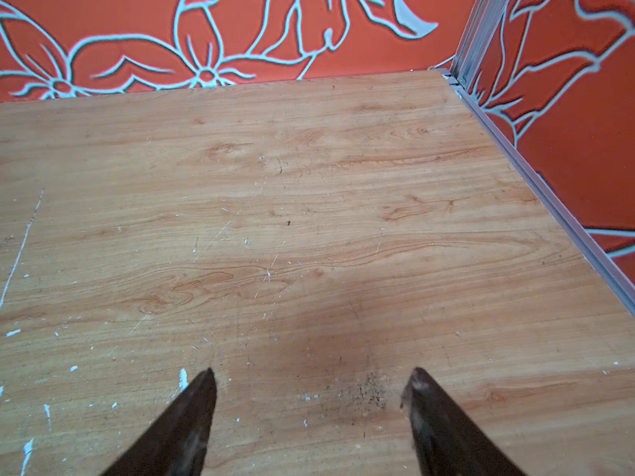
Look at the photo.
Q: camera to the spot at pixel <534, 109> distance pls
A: Approx. 38.8 centimetres.
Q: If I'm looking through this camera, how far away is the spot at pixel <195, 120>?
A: Approx. 37.7 centimetres.
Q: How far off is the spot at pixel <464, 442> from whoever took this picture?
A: Approx. 6.4 centimetres.
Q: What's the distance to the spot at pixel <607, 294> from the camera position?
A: Approx. 24.6 centimetres.
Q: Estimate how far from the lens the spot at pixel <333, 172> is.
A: Approx. 32.4 centimetres.
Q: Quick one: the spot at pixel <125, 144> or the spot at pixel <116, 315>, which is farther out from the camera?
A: The spot at pixel <125, 144>.
